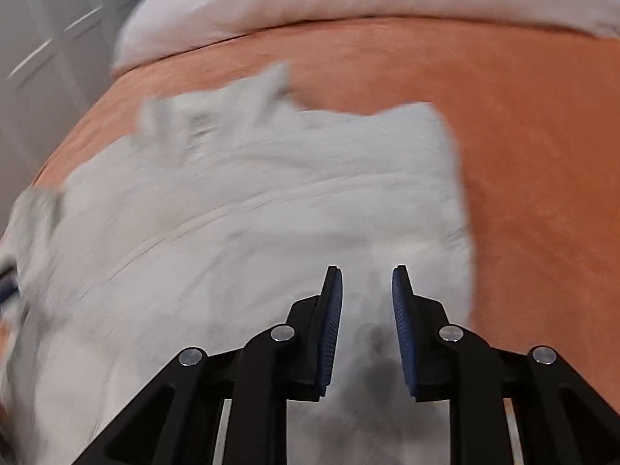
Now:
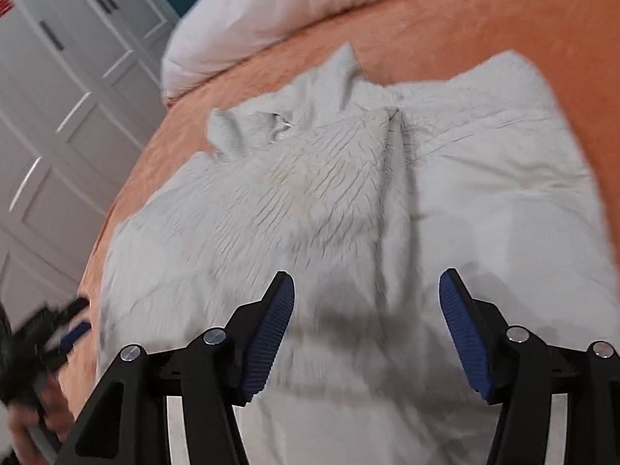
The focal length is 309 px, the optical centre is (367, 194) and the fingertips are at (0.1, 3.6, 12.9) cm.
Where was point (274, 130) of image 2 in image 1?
[194, 133]
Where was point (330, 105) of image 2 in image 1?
[250, 119]
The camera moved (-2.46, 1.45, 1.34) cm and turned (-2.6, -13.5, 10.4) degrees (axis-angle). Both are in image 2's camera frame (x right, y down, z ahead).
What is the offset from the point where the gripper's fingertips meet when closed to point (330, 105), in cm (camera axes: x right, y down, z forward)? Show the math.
In image 1: (250, 119)
Lens distortion: small
Without the rotation = (250, 119) rotated by (2.6, 13.5, -10.4) degrees = (315, 124)
Parallax in y = 124 - 105 = 19 px
Pixels from centre = 124 - 194 = -70 px
Depth = (focal length * move down - pixels from centre * move ahead) / parallax = (309 * 1.45 - (-70) * 1.34) / 19 = (448.05 - (-93.8)) / 19 = 541.85 / 19 = 28.5 cm
Right of the camera ~ -3.5 cm
Down from the camera ~ -8.5 cm
Offset = (right, down, depth) - fingertips = (-3.5, -8.5, 28.5) - (0.1, 3.6, 12.9) = (-3.6, -12.1, 15.6) cm
Between the fingers? no
